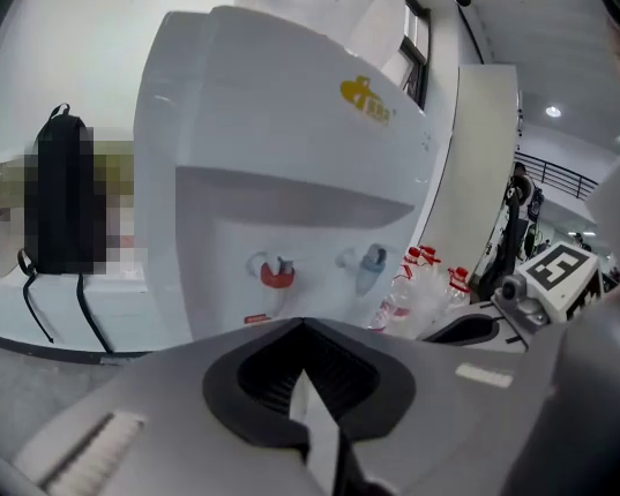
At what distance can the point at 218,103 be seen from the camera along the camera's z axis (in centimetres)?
7.0

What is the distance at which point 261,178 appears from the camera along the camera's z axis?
0.103m

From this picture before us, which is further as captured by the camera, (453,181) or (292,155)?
(453,181)

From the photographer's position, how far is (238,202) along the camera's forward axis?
4.26 inches

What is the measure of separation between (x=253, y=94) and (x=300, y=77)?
0.033m

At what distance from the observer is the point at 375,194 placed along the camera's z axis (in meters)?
0.160

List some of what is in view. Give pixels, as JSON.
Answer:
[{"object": "black bag", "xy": [60, 209]}]

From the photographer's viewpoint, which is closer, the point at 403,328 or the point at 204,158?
the point at 204,158

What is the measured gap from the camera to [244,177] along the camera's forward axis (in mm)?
99

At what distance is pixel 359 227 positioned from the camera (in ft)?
0.569

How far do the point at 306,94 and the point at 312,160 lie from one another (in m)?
0.045

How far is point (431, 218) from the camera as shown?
107.0 cm

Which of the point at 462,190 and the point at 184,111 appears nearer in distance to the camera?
the point at 184,111

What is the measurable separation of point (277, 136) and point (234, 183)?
0.040m

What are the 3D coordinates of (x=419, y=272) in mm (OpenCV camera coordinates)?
(550, 130, 797)

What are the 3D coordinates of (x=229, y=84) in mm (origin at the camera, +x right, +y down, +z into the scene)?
(-44, -90, 67)

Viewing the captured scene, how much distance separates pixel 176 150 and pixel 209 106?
31 mm

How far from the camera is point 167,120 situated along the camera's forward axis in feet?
0.205
